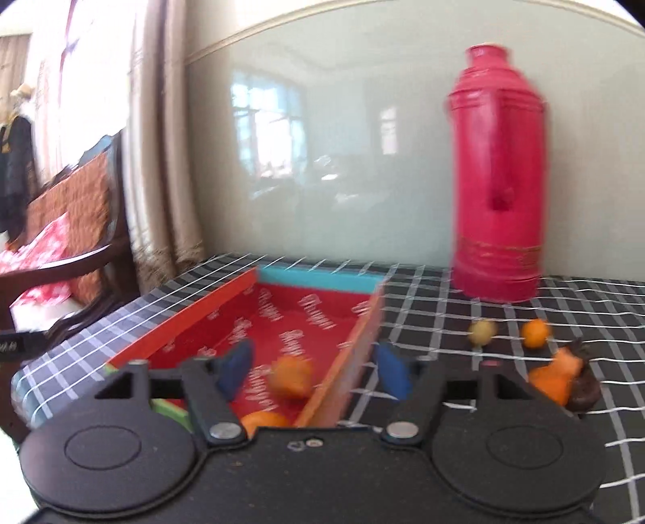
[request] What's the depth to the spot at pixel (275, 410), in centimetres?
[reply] approximately 21.9 cm
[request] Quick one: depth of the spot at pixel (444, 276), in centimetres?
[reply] approximately 45.0 cm
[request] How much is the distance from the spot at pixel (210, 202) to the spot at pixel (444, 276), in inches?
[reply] approximately 21.8 in
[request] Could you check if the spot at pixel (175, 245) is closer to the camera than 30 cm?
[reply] no
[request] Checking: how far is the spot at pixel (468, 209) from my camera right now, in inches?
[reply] approximately 13.9 in
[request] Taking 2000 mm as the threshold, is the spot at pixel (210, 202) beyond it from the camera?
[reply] no
